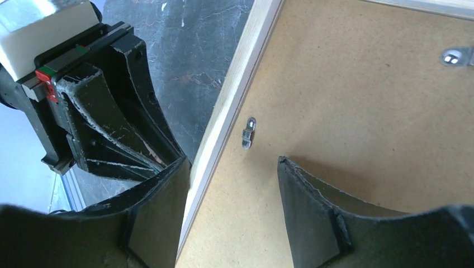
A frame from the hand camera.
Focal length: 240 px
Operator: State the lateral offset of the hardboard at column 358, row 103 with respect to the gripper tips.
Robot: right: 65 millimetres
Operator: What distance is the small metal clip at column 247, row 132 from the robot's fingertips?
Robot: 32 millimetres
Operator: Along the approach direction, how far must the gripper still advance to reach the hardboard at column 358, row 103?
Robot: 11 millimetres
